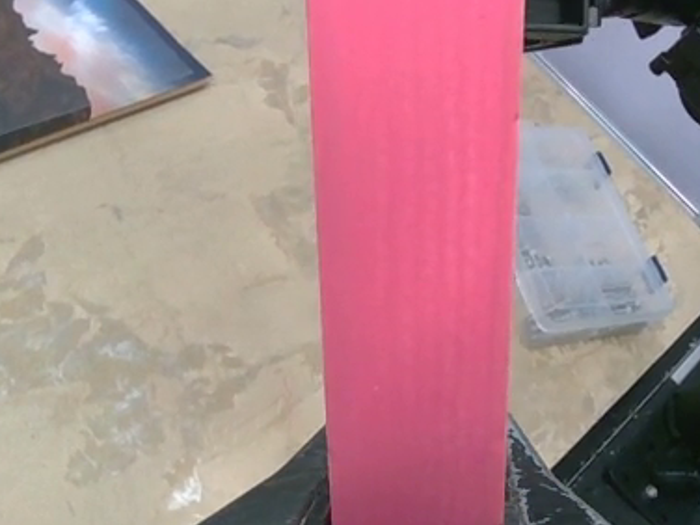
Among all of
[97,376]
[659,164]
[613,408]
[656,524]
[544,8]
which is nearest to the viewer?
[544,8]

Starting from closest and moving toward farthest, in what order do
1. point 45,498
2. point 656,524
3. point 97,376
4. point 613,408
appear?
point 45,498
point 97,376
point 656,524
point 613,408

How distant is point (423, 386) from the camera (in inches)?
3.50

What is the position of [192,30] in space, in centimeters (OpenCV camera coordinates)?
(-12.9, -19.6, 71.1)

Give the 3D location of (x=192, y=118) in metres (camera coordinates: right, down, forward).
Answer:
(-0.119, -0.112, 0.654)

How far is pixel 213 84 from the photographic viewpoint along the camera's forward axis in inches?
26.87

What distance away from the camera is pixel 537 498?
0.10m

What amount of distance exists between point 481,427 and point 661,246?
0.71 metres

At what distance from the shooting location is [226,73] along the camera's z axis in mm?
694

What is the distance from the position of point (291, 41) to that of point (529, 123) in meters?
0.24

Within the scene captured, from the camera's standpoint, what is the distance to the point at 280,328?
0.57 metres

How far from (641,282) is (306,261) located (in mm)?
276

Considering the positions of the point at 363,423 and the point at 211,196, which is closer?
the point at 363,423

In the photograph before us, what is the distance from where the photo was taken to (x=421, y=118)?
3.18 inches

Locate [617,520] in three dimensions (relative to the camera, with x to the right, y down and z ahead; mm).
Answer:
(192, 186, 548)

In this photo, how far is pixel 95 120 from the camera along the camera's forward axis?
0.62m

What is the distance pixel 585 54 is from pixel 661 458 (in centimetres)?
47.8

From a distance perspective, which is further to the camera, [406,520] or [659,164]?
[659,164]

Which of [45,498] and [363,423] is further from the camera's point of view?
[45,498]

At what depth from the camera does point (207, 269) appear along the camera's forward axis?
57.8 cm

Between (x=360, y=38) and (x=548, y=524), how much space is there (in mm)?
57

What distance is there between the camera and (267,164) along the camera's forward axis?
2.131ft
